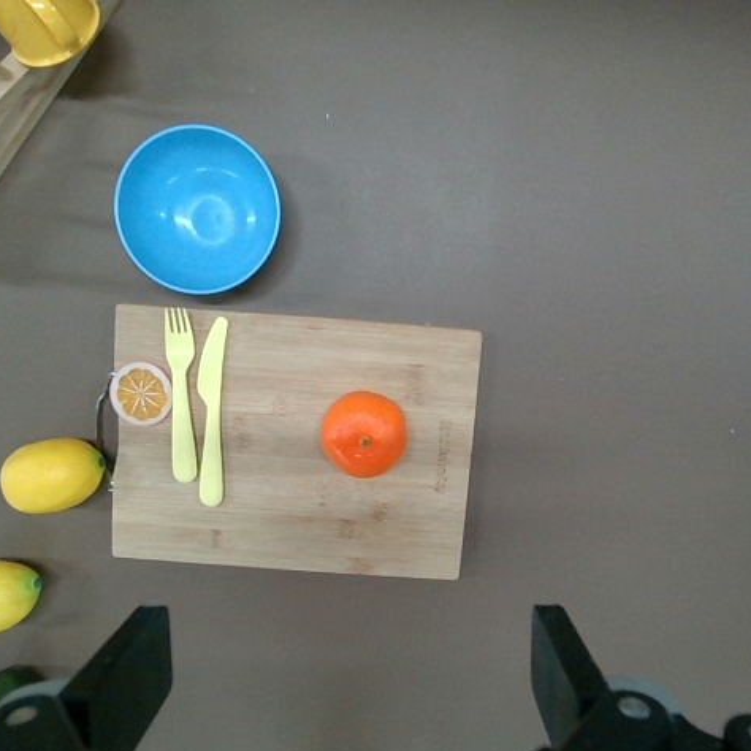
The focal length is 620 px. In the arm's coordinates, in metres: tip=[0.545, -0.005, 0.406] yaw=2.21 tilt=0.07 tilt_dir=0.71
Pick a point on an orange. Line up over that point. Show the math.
Orange: pixel (363, 434)
Where the gripper would land: (377, 385)
Error right in the image ≈ -0.012 m
Error up in the image ≈ -0.032 m
Image right, in the arm's axes = (cos(yaw), sin(yaw)) = (cos(2.21), sin(2.21)) = (-0.597, 0.803)
Image up, in the arm's axes = (-sin(yaw), cos(yaw)) = (-0.803, -0.597)
Move = error right × image right + error up × image up = -0.012 × (-0.597, 0.803) + (-0.032) × (-0.803, -0.597) = (0.033, 0.009) m
New position = tip + move = (0.545, -0.005) + (0.033, 0.009) = (0.578, 0.004) m
Distance to move = √(0.033² + 0.009²) = 0.034 m
Already lined up (within 0.02 m)? 0.034 ≥ 0.02, so no
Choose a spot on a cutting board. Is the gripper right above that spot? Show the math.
Cutting board: pixel (293, 514)
Where the gripper would land: (377, 385)
Error right in the image ≈ -0.081 m
Error up in the image ≈ -0.121 m
Image right, in the arm's axes = (cos(yaw), sin(yaw)) = (cos(2.21), sin(2.21)) = (-0.597, 0.803)
Image up, in the arm's axes = (-sin(yaw), cos(yaw)) = (-0.803, -0.597)
Move = error right × image right + error up × image up = -0.081 × (-0.597, 0.803) + (-0.121) × (-0.803, -0.597) = (0.146, 0.007) m
New position = tip + move = (0.545, -0.005) + (0.146, 0.007) = (0.691, 0.002) m
Distance to move = √(0.146² + 0.007²) = 0.146 m
Lined up (within 0.02 m)? 0.146 ≥ 0.02, so no
